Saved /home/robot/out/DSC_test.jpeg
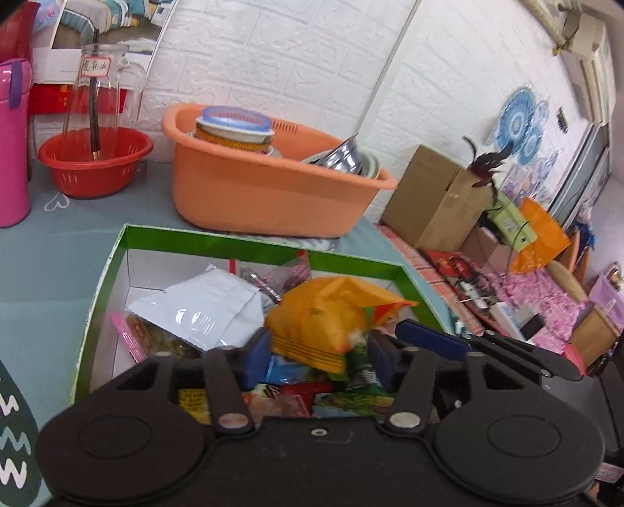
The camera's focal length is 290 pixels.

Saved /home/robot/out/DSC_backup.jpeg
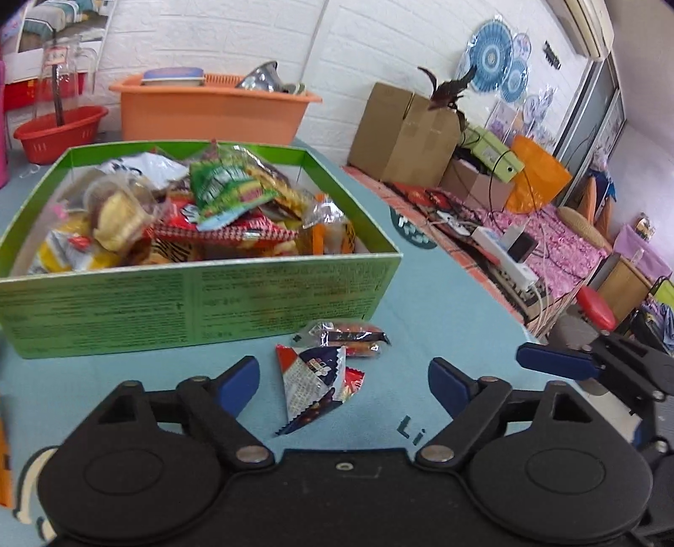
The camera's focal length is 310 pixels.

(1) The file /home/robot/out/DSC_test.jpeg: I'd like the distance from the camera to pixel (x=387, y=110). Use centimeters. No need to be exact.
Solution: The depth is 57 cm.
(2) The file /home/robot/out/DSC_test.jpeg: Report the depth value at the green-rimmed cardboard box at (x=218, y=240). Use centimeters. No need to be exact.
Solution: That's 22 cm.
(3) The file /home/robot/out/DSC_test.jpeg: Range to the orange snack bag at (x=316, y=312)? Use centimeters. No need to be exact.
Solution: 14 cm from the camera.
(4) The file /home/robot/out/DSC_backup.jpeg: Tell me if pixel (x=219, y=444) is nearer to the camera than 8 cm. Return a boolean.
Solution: true
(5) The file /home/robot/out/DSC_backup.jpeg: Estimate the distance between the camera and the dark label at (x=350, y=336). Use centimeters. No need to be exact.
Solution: Looks like 20 cm.
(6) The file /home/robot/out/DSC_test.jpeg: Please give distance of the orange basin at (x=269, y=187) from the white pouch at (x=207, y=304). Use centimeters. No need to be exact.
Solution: Approximately 18 cm.
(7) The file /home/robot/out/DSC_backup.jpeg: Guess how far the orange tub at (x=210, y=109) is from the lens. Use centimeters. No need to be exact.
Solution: Roughly 32 cm.
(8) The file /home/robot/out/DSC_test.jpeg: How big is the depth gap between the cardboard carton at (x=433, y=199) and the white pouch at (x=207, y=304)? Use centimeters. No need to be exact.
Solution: The cardboard carton at (x=433, y=199) is farther by 51 cm.
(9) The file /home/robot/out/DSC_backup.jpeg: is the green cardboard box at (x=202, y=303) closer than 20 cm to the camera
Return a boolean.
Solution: true
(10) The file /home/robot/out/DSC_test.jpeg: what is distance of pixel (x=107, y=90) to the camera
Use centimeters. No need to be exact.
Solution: Roughly 25 cm from the viewpoint.
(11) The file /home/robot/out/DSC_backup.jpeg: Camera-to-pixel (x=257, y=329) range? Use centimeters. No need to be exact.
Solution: Depth: 19 cm.
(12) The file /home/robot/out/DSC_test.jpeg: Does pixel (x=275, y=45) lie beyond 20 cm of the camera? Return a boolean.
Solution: true
